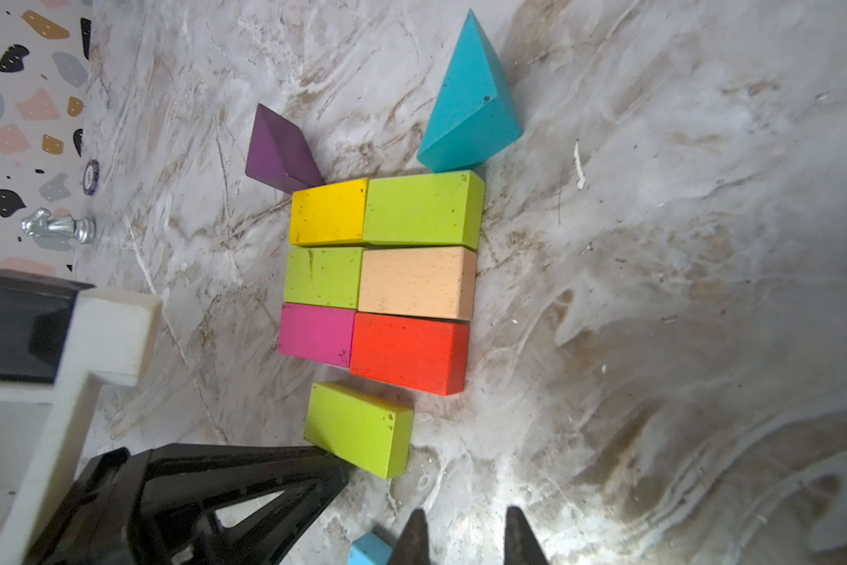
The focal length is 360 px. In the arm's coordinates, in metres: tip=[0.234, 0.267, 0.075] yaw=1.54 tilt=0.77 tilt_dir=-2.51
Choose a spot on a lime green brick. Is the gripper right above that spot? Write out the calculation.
Lime green brick: pixel (324, 270)
Going straight down, the gripper lands at: (544, 472)
Gap right in the picture ≈ -0.114 m
Gap up in the picture ≈ 0.087 m
Picture right, in the arm's axes = (cos(yaw), sin(yaw)) = (cos(1.54), sin(1.54)) = (0.031, 1.000)
Picture up, in the arm's axes = (-sin(yaw), cos(yaw)) = (-1.000, 0.031)
Move = gap right * picture right + gap up * picture up = -0.114 * (0.031, 1.000) + 0.087 * (-1.000, 0.031) = (-0.091, -0.111) m
New position = tip + move = (0.234, 0.267) + (-0.091, -0.111) = (0.143, 0.156) m
Distance to move = sqrt((-0.091)^2 + (-0.111)^2) = 0.144 m
Lined up (within 0.02 m)? 0.144 >= 0.02, so no
